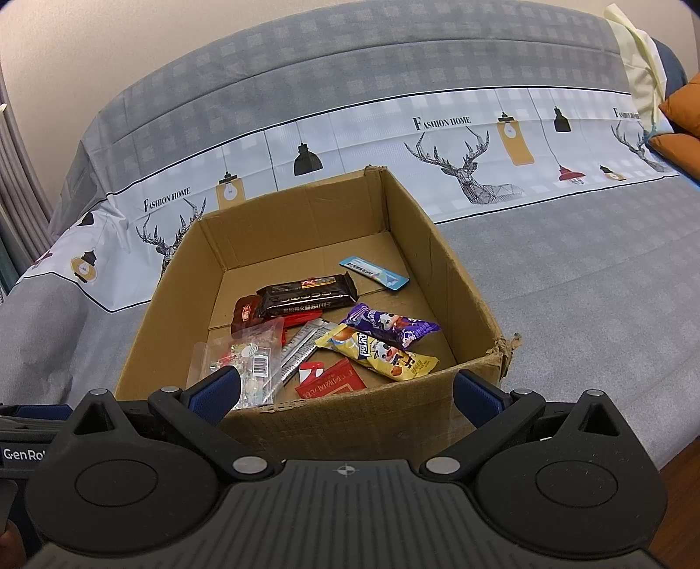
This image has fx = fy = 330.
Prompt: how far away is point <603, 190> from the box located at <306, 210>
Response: 0.602 meters

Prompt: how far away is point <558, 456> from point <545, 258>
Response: 0.431 meters

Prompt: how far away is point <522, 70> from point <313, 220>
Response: 0.628 meters

